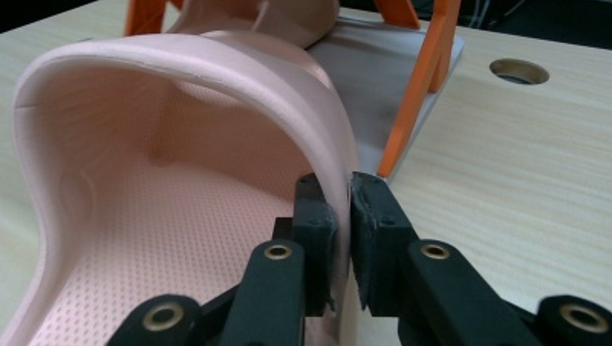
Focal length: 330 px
Input: What's the depth of the orange leg located at x=418, y=86 in this frame? In inches, please. Answer in a sentence.
Output: I'd estimate 7.0 inches.
Input: From the camera's point of view, is the point at x=268, y=176 or the point at x=66, y=107 farther away? Tell me briefly.
Output: Farther: the point at x=268, y=176
Input: For this image, determine the depth of the point at x=371, y=143. In inches, please. Tell me briefly.
Output: Depth: 8.4 inches.
